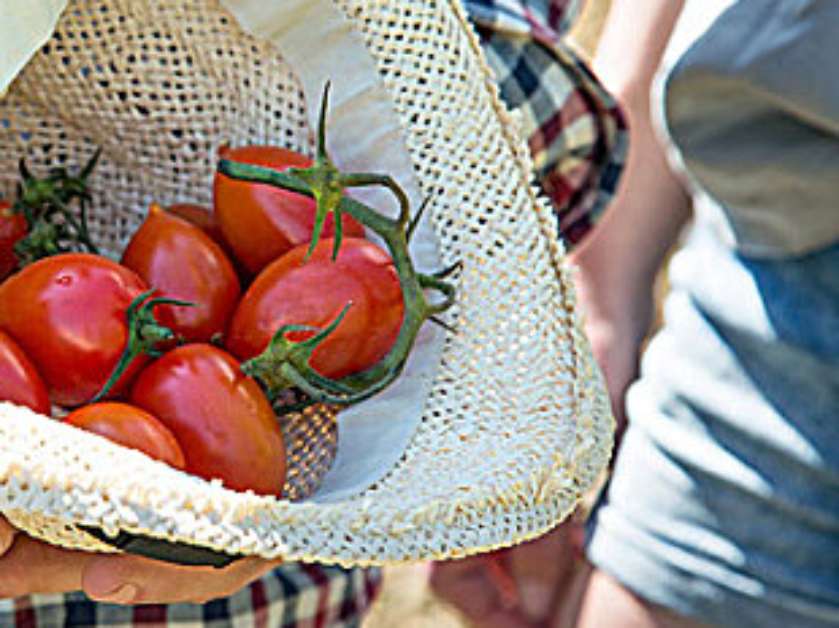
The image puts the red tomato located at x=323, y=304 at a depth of 26.0 in.
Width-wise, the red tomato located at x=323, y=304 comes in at 1.9 in.
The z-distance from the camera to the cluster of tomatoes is 27.1 in.
